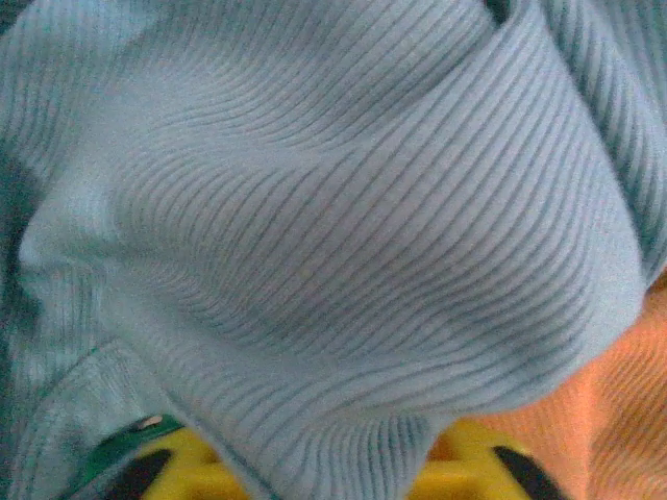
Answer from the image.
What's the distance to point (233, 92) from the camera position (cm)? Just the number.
7.3
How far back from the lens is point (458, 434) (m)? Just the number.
0.066
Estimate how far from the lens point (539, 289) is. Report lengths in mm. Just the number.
53
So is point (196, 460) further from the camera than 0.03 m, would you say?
yep
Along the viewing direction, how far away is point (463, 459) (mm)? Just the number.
60
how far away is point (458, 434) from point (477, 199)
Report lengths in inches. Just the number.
1.5
